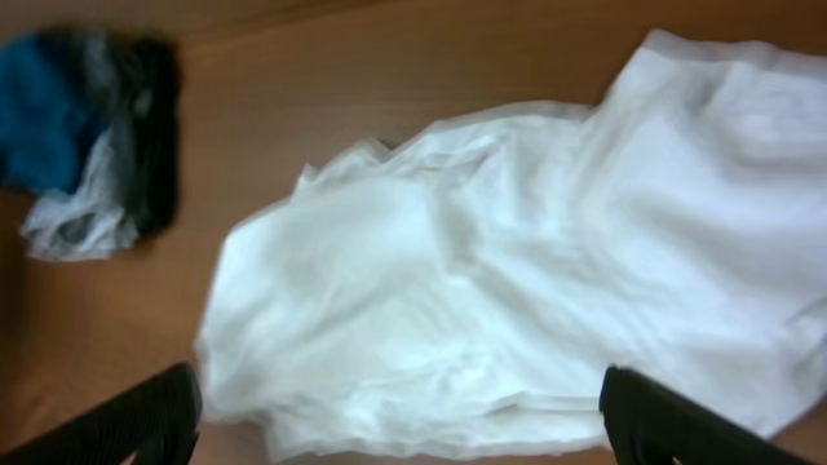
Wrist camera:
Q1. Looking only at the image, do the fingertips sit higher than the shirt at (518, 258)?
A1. No.

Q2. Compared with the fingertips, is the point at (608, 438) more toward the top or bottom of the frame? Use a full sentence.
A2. The point at (608, 438) is nearer the bottom of the frame than the fingertips.

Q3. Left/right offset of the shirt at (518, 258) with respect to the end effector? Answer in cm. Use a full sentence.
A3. Lining my fingers up with the shirt at (518, 258) takes a sideways move of 7.8 cm right.

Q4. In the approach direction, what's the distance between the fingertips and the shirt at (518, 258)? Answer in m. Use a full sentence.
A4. In the pointing direction, the distance still to close between the jaws and the shirt at (518, 258) is 0.198 m.

